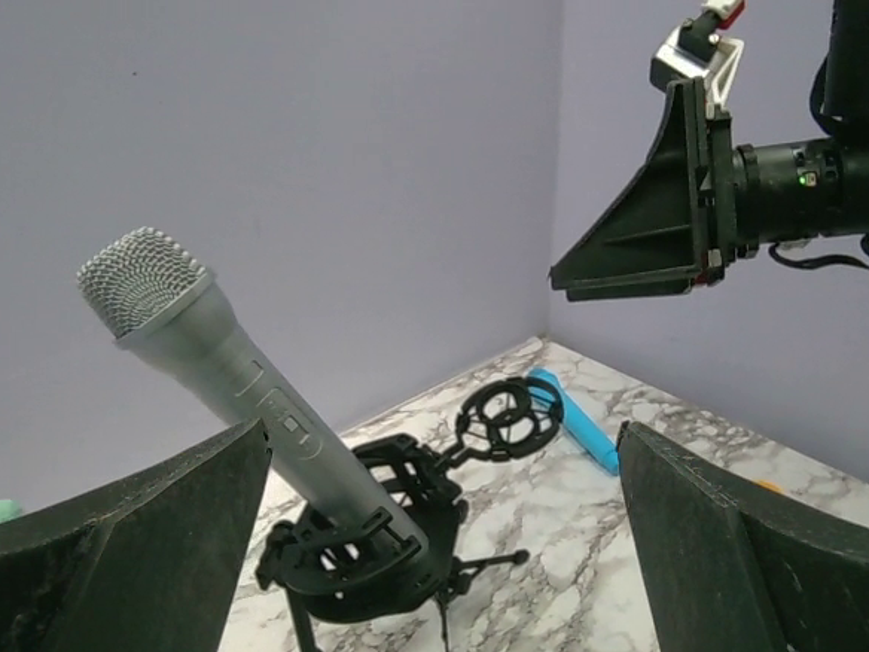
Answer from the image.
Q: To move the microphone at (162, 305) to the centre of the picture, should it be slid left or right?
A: Right.
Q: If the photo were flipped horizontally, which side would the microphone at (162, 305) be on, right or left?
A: Right.
